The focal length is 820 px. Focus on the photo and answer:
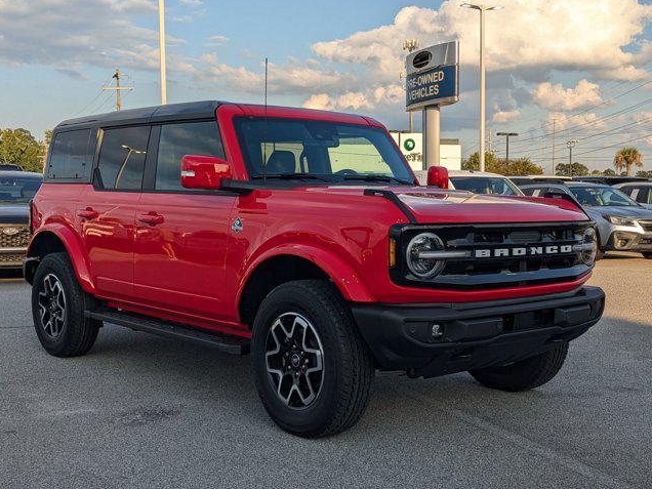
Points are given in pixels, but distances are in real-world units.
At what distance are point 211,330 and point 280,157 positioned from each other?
4.11 ft

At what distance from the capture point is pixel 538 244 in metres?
4.67

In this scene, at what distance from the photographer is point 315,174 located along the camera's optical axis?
5.52 m

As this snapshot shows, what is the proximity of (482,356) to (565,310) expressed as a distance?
0.61 m

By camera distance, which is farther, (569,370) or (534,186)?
(534,186)

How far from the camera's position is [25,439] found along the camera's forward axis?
462cm

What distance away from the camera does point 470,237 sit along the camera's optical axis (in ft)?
14.3

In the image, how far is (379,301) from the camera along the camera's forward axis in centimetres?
427

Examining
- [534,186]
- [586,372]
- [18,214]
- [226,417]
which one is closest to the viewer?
[226,417]

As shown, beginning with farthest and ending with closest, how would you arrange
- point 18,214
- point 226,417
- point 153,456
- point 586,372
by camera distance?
point 18,214, point 586,372, point 226,417, point 153,456

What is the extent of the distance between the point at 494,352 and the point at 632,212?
12.4 metres

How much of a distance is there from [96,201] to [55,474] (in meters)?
2.81

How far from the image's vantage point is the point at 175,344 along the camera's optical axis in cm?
742

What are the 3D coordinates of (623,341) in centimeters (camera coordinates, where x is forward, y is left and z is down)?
(759, -277, 90)

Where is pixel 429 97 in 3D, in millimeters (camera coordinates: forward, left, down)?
(21985, -2774, -3948)

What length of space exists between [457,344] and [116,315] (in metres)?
3.12

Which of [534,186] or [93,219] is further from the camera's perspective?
[534,186]

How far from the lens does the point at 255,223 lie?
4.92 meters

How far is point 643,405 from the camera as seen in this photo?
5.35 m

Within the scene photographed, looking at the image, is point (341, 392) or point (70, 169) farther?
point (70, 169)

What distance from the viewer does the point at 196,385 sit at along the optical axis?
589cm

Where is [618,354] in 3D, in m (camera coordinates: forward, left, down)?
(7.02, -2.51, 0.94)

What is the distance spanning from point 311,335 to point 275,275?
61 centimetres
